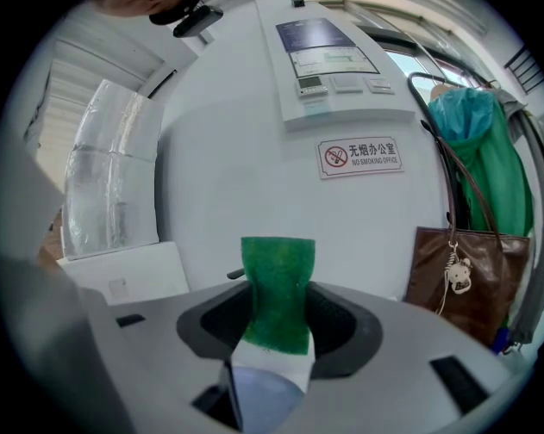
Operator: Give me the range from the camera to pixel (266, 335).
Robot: roughly 0.087 m
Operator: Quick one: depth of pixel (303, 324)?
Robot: roughly 0.092 m
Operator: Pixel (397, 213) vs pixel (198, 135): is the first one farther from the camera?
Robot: no
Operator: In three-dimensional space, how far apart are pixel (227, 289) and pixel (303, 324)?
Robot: roughly 0.072 m
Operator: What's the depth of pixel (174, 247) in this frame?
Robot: roughly 0.448 m
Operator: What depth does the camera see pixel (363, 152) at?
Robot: roughly 0.300 m
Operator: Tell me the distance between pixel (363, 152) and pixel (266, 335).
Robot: roughly 0.442 m
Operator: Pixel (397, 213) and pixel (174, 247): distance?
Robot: roughly 0.766 m
